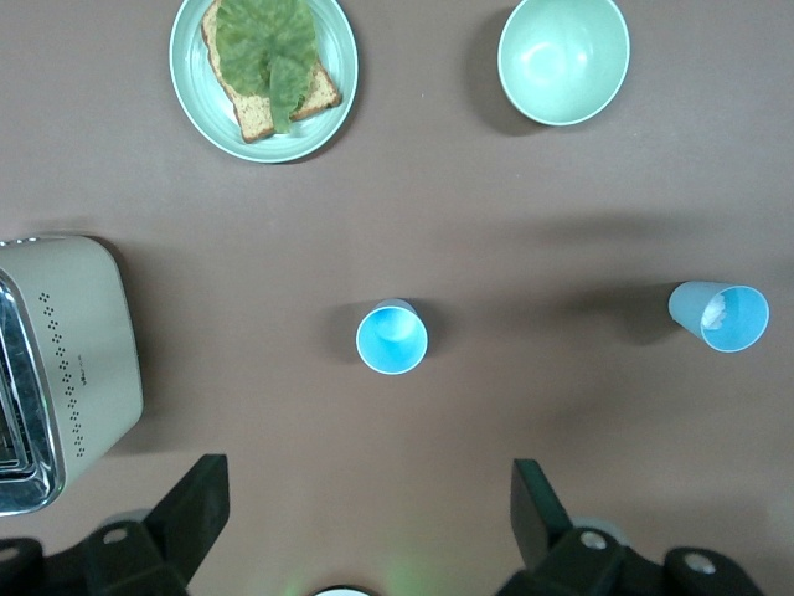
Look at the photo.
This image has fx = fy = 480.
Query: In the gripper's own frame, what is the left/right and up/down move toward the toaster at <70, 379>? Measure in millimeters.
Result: 311 millimeters left, 38 millimeters down
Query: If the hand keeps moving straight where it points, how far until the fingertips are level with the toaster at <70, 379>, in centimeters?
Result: Around 29.5 centimeters
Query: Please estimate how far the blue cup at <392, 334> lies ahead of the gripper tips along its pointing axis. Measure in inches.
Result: Around 17.0 inches
